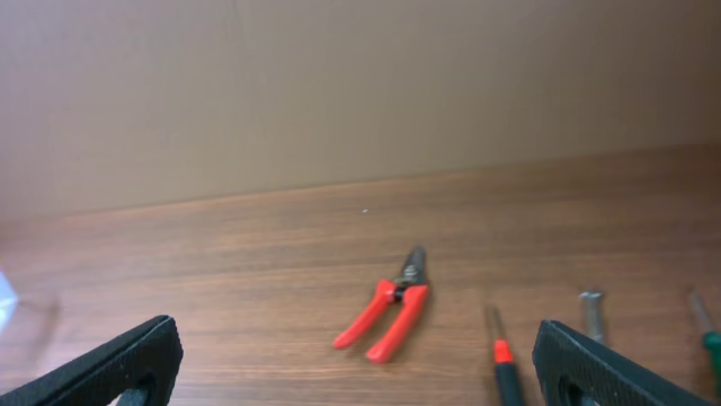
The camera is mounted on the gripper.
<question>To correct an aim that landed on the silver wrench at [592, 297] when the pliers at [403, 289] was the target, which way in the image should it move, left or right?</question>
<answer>left</answer>
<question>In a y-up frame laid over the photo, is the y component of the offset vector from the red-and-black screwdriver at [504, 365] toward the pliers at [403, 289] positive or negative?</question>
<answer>positive</answer>
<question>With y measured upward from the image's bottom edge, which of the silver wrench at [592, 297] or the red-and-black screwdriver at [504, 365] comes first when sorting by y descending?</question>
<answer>the silver wrench</answer>
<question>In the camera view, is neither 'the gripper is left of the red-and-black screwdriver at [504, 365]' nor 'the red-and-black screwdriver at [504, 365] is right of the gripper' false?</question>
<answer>yes</answer>
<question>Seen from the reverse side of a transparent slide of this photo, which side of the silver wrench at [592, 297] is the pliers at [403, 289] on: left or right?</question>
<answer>right</answer>
